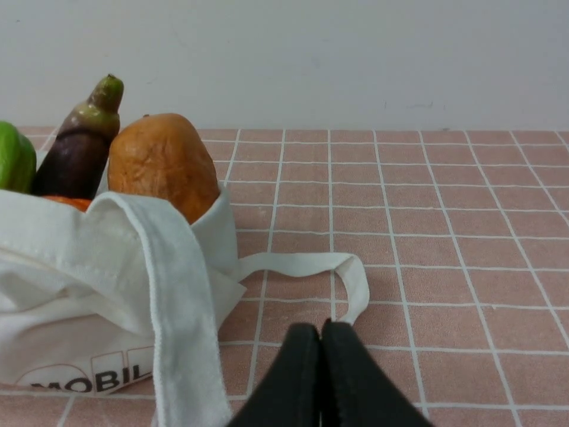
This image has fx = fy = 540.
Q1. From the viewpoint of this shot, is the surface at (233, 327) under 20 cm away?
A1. No.

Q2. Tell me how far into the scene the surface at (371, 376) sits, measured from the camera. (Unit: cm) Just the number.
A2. 8.9

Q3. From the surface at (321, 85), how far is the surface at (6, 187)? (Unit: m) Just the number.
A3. 0.348

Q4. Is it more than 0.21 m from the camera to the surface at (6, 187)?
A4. Yes.

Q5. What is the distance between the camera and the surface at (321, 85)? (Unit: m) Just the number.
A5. 0.557

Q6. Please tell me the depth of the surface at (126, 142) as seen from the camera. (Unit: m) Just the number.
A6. 0.305

